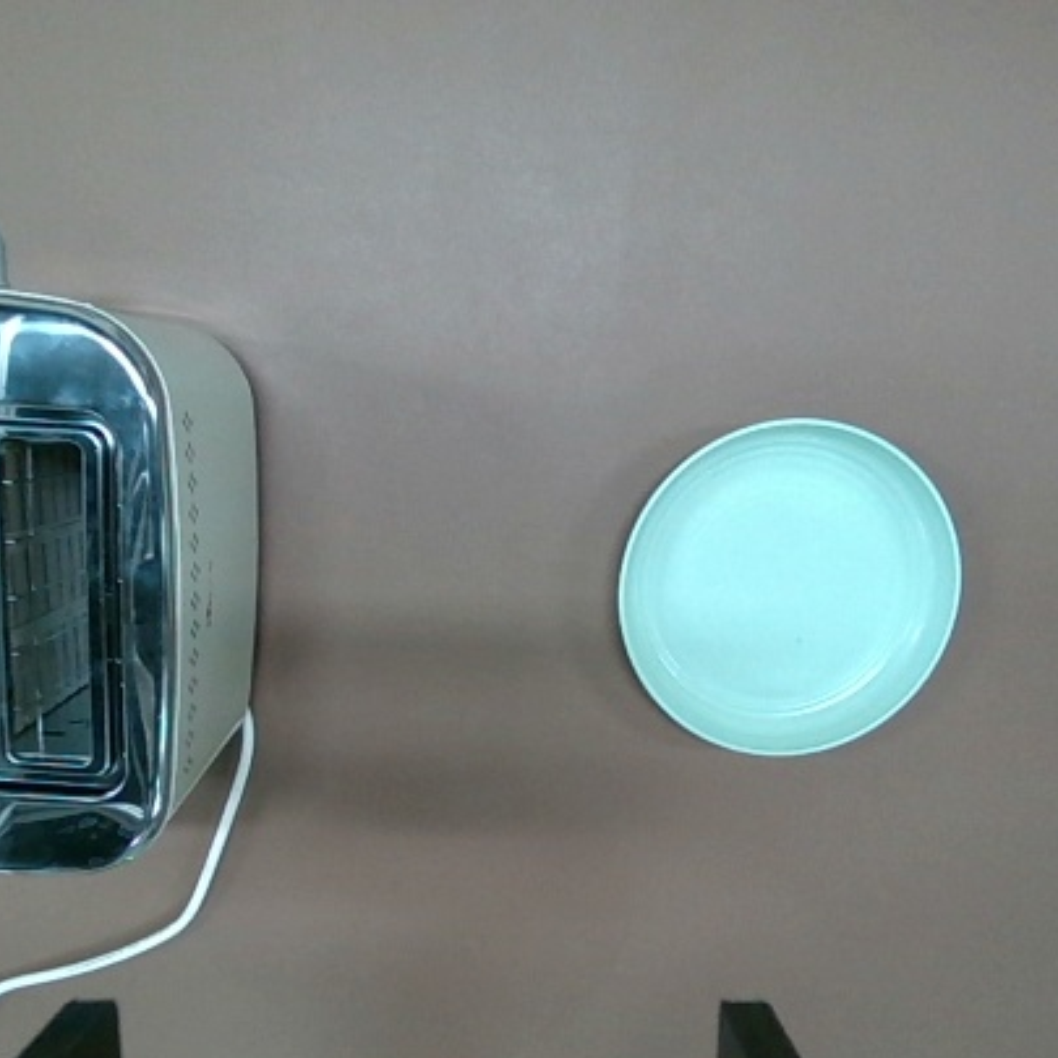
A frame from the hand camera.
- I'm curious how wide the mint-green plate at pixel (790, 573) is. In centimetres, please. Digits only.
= 19.9
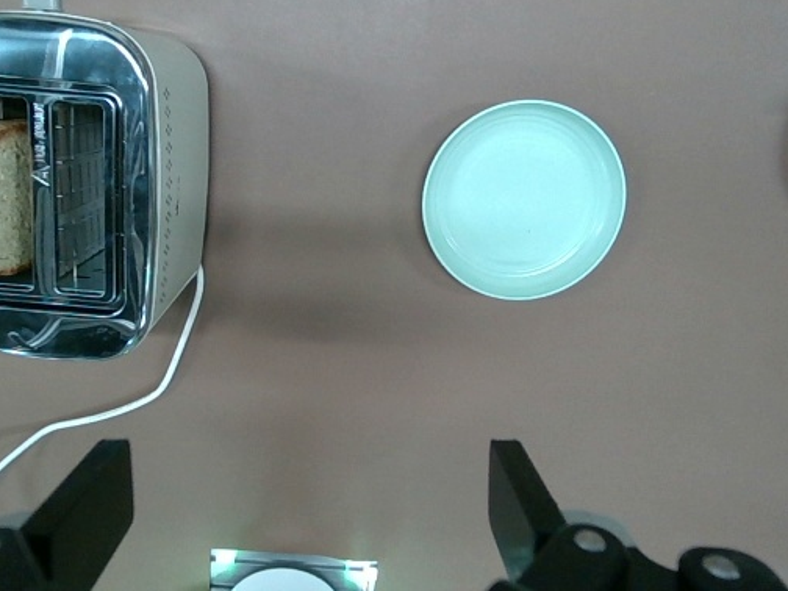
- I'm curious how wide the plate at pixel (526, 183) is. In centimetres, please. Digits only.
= 19.9
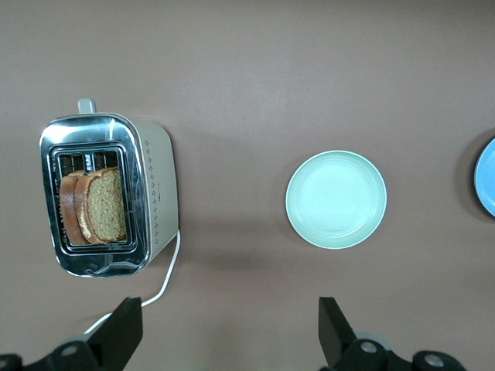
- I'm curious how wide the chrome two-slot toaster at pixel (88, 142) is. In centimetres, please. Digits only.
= 21.0
